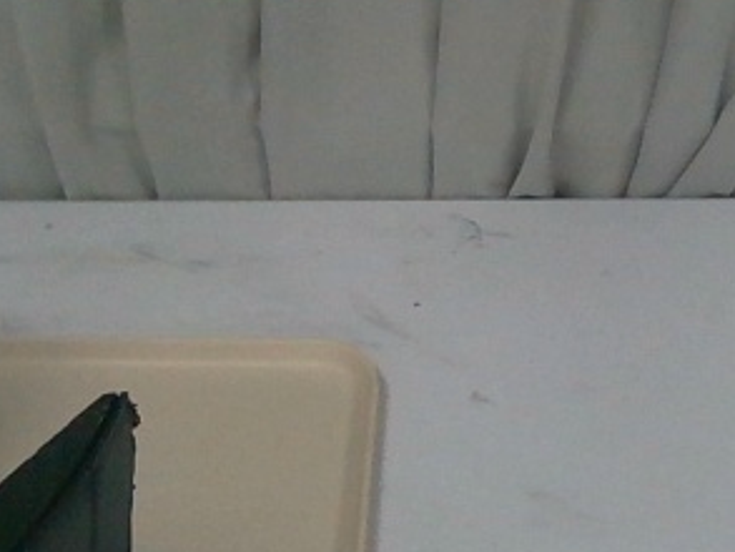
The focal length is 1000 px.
How far would I have to move to get from the spot at [171, 518] to the spot at pixel [289, 232] in a straight line? Around 22.1 centimetres, point to point.
camera to the spot at pixel [711, 284] distance pls 55.1 centimetres.
Are the camera and the spot at [171, 518] more than 90 centimetres apart? True or false? false
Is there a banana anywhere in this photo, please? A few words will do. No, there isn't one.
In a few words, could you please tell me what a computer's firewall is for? Blocking unwanted network traffic
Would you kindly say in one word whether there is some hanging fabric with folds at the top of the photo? Yes
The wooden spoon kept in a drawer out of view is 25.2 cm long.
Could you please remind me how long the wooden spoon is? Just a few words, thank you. 25.2 cm
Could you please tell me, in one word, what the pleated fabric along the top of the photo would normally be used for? Covering
Estimate the camera's range to the spot at pixel [625, 232]. It's 59.5 centimetres away.
